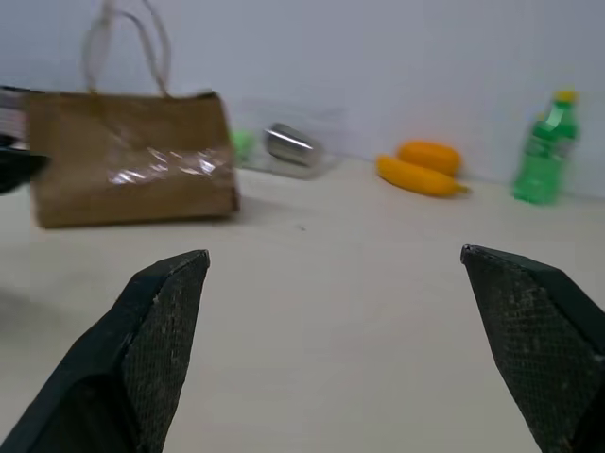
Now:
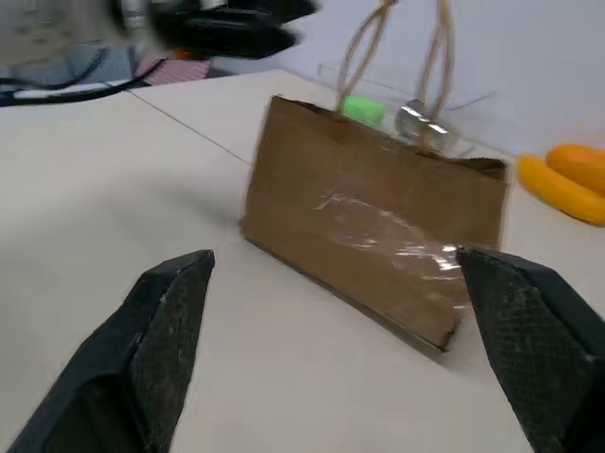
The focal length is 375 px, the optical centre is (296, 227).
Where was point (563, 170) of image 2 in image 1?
[411, 162]
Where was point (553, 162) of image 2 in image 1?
[402, 156]
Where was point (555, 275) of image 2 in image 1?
on the gripper
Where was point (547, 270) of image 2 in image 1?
on the gripper
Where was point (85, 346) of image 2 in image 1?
on the gripper
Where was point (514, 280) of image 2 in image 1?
on the gripper
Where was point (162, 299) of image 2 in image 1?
on the gripper
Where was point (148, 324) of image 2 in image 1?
on the gripper
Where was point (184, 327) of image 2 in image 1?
on the gripper
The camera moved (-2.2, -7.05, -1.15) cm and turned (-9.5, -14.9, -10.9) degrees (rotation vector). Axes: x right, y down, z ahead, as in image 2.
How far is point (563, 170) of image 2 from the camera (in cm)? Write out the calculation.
Match in image 1: (411, 162)
Lens distortion: small
Without the rotation = (411, 162) rotated by (9.5, 14.9, 10.9) degrees = (557, 120)
Parallax in y = 120 − 170 = -50 px
Pixels from centre = 120 − 227 = -107 px
Depth = (focal length × move down − pixels from centre × move ahead) / parallax = (375 × (-7.05) − (-107) × (-1.15)) / (-50) = (-2643.75 − 123.05) / (-50) = -2766.8 / (-50) = 55.3 cm
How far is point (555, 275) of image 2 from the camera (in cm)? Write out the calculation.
Match in image 1: it moves with the camera, so can't triangulate
Estimated depth ≈ 7.3 cm
